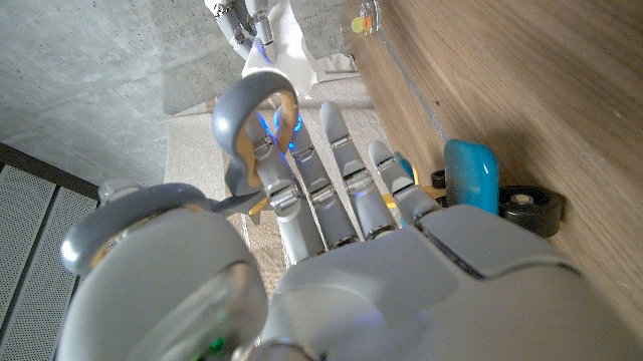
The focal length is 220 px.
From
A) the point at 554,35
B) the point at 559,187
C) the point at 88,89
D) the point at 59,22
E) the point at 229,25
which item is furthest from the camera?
the point at 88,89

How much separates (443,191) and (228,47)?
882 mm

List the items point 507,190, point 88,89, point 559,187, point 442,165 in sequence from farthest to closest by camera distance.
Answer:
1. point 88,89
2. point 442,165
3. point 507,190
4. point 559,187

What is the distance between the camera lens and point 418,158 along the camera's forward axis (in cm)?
53.7

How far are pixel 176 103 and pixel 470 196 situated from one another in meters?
1.15

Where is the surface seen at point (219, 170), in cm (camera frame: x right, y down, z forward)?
(-35.3, -5.0, 81.5)

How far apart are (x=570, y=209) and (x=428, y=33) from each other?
30.5cm

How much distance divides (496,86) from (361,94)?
62.3 centimetres

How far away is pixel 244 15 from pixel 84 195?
1500 mm

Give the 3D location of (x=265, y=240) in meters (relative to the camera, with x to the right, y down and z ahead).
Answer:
(-0.149, 0.147, 0.658)

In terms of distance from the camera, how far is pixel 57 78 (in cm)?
82.7

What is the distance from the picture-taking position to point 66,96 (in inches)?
34.76

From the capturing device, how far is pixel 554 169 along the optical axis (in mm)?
226

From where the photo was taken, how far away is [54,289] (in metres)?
1.02

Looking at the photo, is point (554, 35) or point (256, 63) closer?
point (554, 35)

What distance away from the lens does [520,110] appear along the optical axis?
246 millimetres

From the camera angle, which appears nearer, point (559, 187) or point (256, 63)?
point (559, 187)

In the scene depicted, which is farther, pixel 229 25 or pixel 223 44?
pixel 223 44

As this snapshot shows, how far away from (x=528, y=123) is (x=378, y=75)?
49.8 centimetres

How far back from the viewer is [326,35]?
88.9 centimetres

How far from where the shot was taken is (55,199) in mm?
1118

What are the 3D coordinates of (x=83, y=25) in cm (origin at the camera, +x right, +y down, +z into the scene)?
(-75.0, -47.6, 72.2)

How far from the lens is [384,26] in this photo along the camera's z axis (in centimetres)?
53.6
